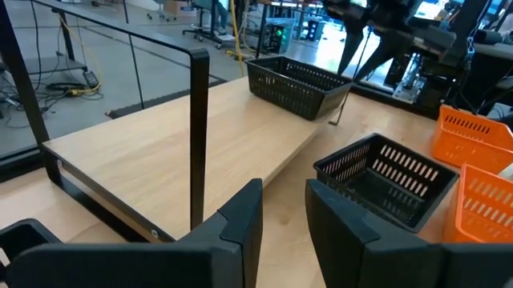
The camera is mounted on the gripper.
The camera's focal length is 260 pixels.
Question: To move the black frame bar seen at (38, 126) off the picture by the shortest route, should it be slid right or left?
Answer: Left

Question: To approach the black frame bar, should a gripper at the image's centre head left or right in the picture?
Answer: Left

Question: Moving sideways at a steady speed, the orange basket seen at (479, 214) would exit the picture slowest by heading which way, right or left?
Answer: Left

